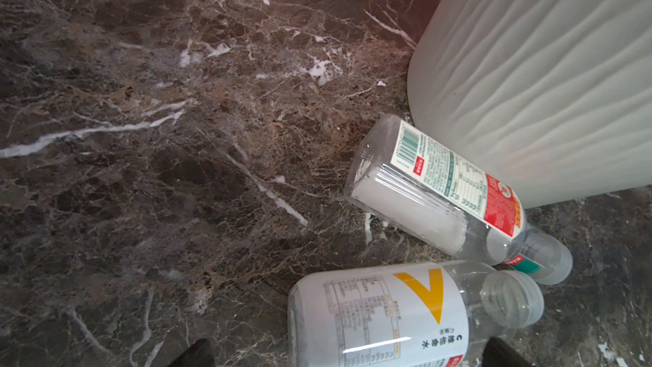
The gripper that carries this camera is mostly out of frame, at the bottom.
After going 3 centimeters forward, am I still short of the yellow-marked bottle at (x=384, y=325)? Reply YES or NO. YES.
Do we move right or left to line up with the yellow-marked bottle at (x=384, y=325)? Right.
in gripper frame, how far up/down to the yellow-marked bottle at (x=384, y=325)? 4.3 centimeters down.
